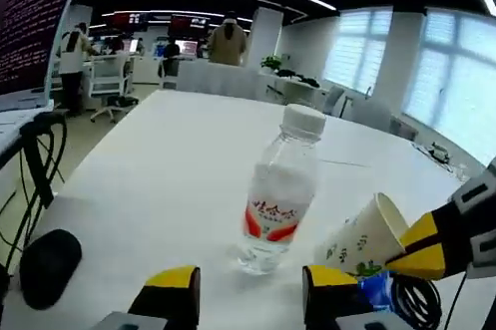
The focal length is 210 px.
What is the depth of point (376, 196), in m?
0.15
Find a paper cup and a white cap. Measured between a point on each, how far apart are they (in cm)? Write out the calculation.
Paper cup: at (366, 242), depth ~ 13.5 cm
White cap: at (303, 122), depth ~ 13.8 cm
Offset in the image plane ~ 10.0 cm
Depth offset = 13.8 - 13.5 = 0.3 cm
Straight-line distance = sqrt(offset in the image plane**2 + depth offset**2) = sqrt(10.0**2 + 0.3**2) = 10.0 cm
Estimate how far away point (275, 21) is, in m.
4.72
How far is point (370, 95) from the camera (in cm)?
282.9
